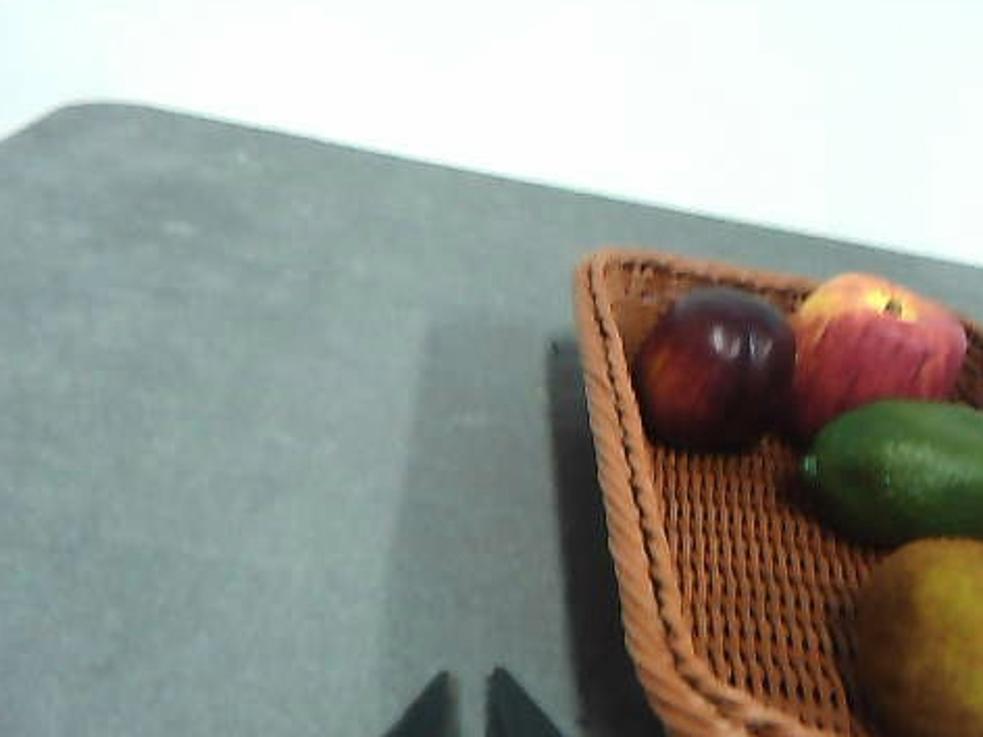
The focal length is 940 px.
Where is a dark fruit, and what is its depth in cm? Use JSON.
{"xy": [715, 367], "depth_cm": 36.3}
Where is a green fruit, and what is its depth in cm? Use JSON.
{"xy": [919, 469], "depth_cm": 33.0}
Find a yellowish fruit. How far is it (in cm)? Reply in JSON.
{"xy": [971, 650], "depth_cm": 25.0}
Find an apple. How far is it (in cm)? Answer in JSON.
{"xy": [877, 348], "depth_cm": 36.7}
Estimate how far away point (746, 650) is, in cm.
29.6
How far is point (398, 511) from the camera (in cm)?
33.5
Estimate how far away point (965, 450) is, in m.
0.331
